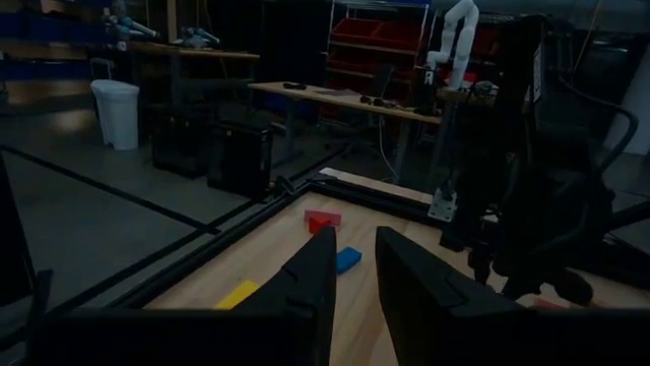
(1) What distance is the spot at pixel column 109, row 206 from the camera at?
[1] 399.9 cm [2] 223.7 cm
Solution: 2
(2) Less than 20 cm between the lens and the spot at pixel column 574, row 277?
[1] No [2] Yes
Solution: 1
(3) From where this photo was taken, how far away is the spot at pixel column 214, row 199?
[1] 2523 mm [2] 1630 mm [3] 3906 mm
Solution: 1
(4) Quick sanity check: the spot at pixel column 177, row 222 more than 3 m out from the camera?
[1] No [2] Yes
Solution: 1
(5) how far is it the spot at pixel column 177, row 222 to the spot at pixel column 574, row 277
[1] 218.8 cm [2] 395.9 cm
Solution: 1
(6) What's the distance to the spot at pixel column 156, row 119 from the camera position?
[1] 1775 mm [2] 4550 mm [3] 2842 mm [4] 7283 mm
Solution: 3
